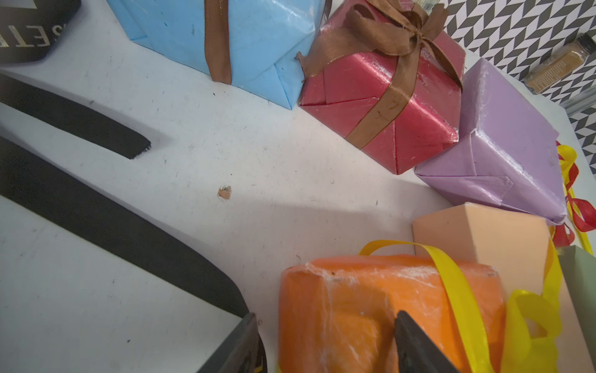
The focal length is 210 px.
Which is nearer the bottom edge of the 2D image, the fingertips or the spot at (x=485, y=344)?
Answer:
the spot at (x=485, y=344)
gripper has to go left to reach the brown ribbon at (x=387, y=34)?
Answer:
no
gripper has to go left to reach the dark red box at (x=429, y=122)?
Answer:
no
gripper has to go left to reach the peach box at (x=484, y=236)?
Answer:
no
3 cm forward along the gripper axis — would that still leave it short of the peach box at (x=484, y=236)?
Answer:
yes
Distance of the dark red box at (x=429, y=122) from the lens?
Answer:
17.3 cm
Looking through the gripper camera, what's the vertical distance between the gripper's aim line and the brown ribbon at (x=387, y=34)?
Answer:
up 11.7 cm
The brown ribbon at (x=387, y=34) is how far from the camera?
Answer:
15.1 cm
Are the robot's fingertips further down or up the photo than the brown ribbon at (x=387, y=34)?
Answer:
down
